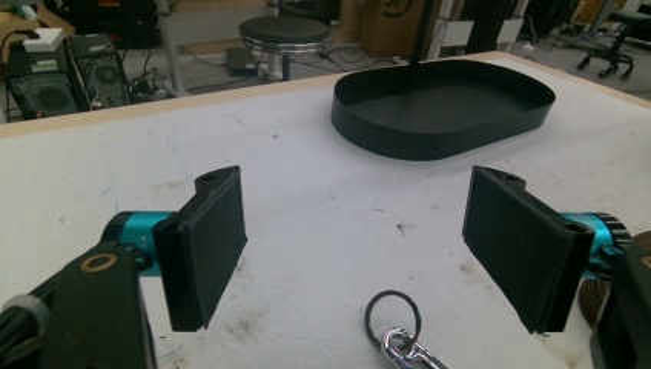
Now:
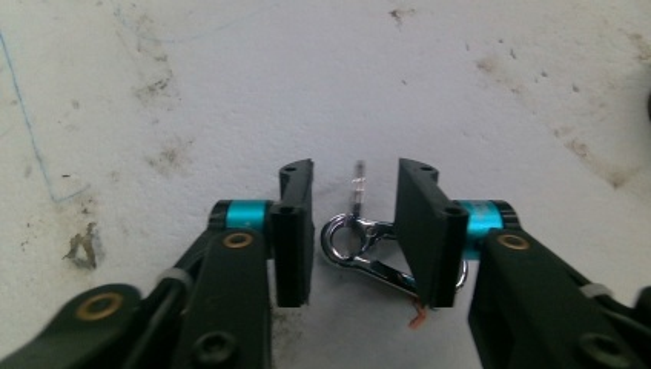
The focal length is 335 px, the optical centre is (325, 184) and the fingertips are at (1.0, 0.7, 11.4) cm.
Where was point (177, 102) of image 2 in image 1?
[249, 282]
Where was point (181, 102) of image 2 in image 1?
[253, 282]
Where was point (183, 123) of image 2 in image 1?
[254, 299]
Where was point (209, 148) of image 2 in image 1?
[274, 321]
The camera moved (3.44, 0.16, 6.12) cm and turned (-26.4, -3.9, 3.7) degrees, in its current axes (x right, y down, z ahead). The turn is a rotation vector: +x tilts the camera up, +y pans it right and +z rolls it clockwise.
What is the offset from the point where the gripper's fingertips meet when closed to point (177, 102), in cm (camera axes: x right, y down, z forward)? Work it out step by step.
In image 1: (249, 282)
Lens distortion: small
With the camera's turn undone = (249, 282) rotated by (26.4, 3.9, -3.7) degrees = (276, 128)
Parallax in x = 276 - 177 = 99 px
Pixels from centre = 276 - 325 = -49 px
Depth = (focal length * move right - pixels from centre * move ahead) / parallax = (335 * 3.44 - (-49) * 6.12) / 99 = (1152.4 - (-299.88)) / 99 = 1452.28 / 99 = 14.7 cm
Right of the camera = (x - centre x) * depth / focal length = (177 - 325) * 14.7 / 335 = -6.5 cm
Down from the camera = (y - centre y) * depth / focal length = (102 - 184) * 14.7 / 335 = -3.6 cm
Offset = (right, down, depth) - fingertips = (-6.5, -3.6, 14.7) - (1.0, 0.7, 11.4) = (-7.5, -4.3, 3.3) cm
Between the fingers? no
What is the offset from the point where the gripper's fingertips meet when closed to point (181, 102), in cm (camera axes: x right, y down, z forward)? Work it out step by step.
In image 1: (253, 282)
Lens distortion: small
With the camera's turn undone = (253, 282) rotated by (26.4, 3.9, -3.7) degrees = (280, 128)
Parallax in x = 280 - 181 = 99 px
Pixels from centre = 280 - 325 = -45 px
Depth = (focal length * move right - pixels from centre * move ahead) / parallax = (335 * 3.44 - (-45) * 6.12) / 99 = (1152.4 - (-275.4)) / 99 = 1427.8 / 99 = 14.4 cm
Right of the camera = (x - centre x) * depth / focal length = (181 - 325) * 14.4 / 335 = -6.2 cm
Down from the camera = (y - centre y) * depth / focal length = (102 - 184) * 14.4 / 335 = -3.5 cm
Offset = (right, down, depth) - fingertips = (-6.2, -3.5, 14.4) - (1.0, 0.7, 11.4) = (-7.2, -4.2, 3.0) cm
Between the fingers? no
